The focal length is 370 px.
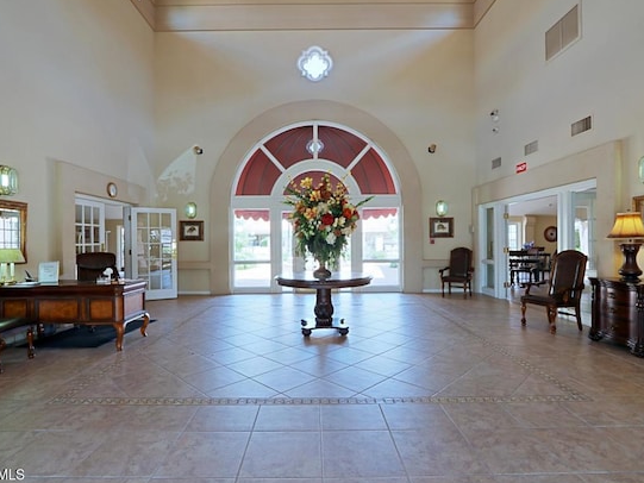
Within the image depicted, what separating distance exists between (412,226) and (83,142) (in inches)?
262

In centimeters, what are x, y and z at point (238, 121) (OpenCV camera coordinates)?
(-194, -279, 869)

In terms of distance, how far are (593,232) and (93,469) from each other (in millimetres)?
6390

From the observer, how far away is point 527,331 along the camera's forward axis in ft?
16.7

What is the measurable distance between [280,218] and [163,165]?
2.94 metres

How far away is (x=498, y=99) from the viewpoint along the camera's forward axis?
7.71 metres

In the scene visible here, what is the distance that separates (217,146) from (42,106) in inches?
150

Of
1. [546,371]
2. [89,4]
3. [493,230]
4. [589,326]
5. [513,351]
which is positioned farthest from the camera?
[493,230]

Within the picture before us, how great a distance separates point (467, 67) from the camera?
8687 millimetres

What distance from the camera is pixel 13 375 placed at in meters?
3.60

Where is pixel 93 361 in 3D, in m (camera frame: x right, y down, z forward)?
(-2.49, 1.30, 4.02)

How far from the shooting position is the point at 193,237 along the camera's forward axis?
28.3 ft

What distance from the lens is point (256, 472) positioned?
2.03 m

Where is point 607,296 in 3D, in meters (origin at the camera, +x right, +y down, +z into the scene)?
(3.35, 0.65, 4.37)

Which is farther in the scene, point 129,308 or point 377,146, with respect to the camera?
point 377,146

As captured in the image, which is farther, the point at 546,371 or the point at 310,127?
the point at 310,127

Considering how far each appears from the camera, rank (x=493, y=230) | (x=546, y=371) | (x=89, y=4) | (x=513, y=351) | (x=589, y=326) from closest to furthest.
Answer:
(x=546, y=371), (x=513, y=351), (x=589, y=326), (x=89, y=4), (x=493, y=230)

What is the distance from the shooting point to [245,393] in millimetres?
3110

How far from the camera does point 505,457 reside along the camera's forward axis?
2147mm

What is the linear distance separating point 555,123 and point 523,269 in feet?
19.2

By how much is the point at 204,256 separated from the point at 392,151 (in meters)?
5.01

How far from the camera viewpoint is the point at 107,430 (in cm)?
250

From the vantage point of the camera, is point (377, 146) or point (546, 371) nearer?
point (546, 371)
